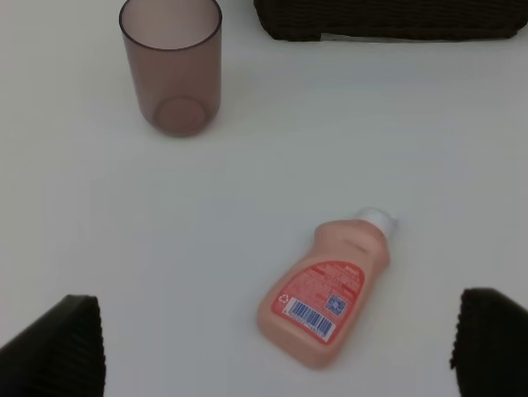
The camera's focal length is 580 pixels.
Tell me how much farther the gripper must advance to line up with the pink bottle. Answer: 18.9 centimeters
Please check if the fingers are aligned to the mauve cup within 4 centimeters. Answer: nope
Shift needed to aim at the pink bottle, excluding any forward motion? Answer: right 2.5 centimeters and down 14.4 centimeters
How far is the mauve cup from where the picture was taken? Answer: 43.8 centimeters
